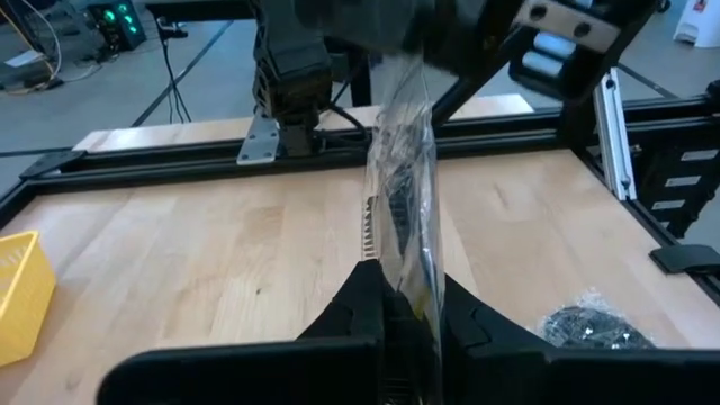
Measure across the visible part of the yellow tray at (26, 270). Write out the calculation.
True span ≈ 11.4 cm
Edges: (27, 232), (27, 356)
Span in pixels = 356 - 232 = 124 px
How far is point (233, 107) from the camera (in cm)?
255.4
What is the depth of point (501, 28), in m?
0.131
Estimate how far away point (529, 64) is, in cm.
16.3
